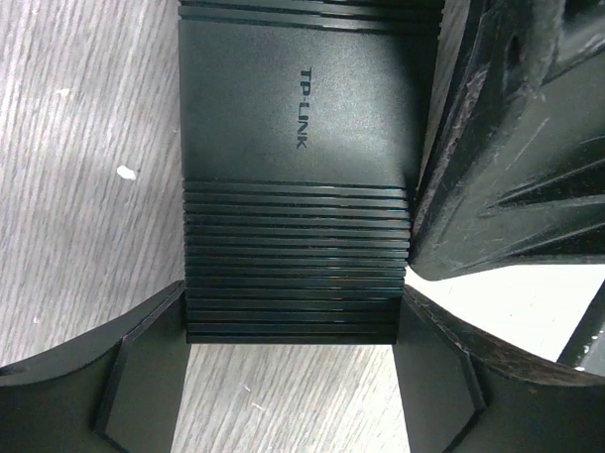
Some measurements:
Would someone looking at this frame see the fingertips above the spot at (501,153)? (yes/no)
No.

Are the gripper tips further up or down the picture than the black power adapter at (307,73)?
The gripper tips are further down in the picture.

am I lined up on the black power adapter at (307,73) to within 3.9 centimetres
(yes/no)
No

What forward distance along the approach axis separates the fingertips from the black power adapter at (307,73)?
Moving straight along its axis, the tool tip reaches the level of the black power adapter at (307,73) after 0.8 inches.

